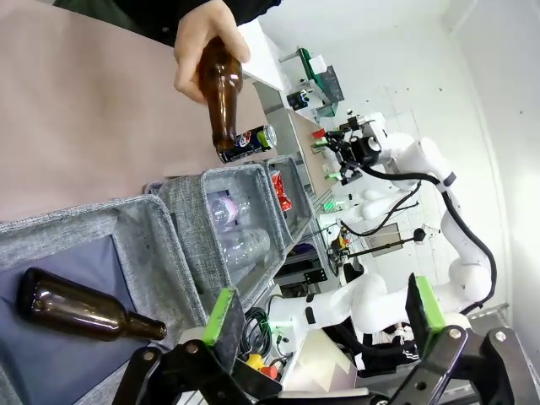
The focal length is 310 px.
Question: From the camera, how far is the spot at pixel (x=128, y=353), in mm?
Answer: The depth is 325 millimeters.

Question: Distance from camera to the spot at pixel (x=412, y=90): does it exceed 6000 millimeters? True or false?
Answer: false

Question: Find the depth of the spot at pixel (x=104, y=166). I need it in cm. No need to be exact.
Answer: Depth: 38 centimeters.

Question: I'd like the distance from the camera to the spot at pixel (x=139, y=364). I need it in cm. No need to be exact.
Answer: Estimated at 9 centimeters.

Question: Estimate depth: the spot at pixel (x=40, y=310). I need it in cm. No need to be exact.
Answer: Maybe 21 centimeters.

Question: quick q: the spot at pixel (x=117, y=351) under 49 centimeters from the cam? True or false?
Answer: true

